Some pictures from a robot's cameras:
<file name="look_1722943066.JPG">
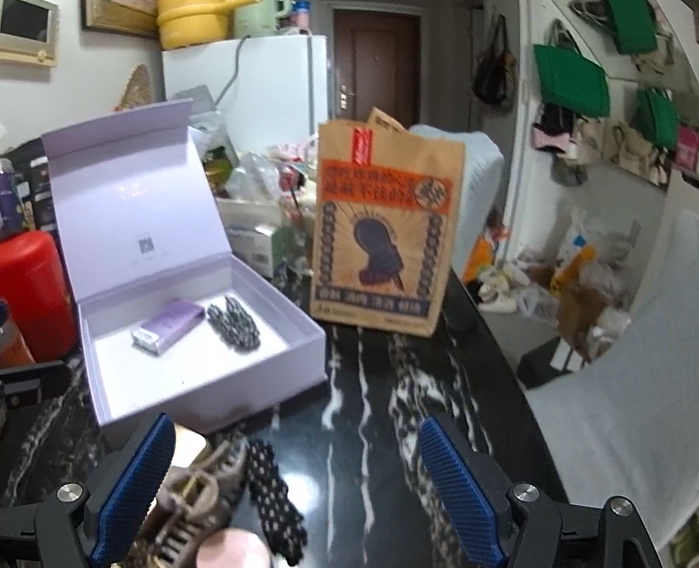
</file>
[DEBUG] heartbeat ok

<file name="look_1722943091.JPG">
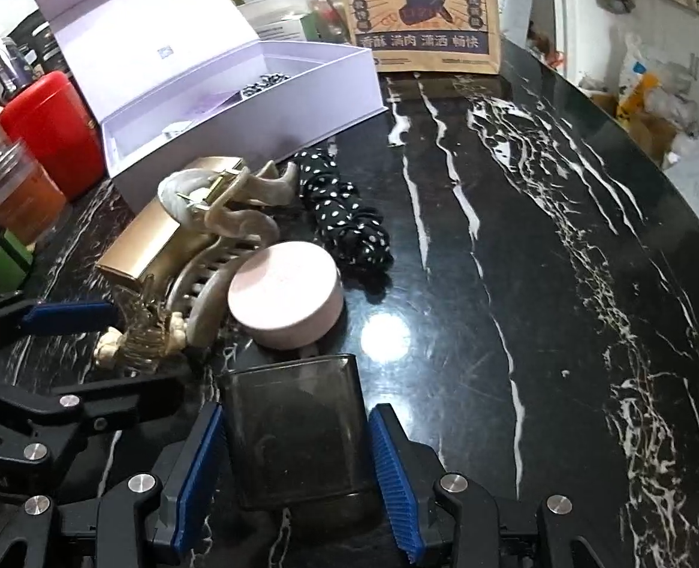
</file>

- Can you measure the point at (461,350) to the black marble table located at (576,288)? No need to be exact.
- 3 inches.
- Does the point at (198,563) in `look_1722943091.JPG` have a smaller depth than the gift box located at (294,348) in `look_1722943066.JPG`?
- Yes.
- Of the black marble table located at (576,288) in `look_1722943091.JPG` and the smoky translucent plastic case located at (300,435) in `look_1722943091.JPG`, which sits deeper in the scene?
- The black marble table.
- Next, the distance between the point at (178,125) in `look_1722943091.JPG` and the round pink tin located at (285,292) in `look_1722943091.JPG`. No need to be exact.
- 12 inches.
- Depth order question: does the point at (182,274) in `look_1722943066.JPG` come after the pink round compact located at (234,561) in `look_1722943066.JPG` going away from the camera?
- Yes.
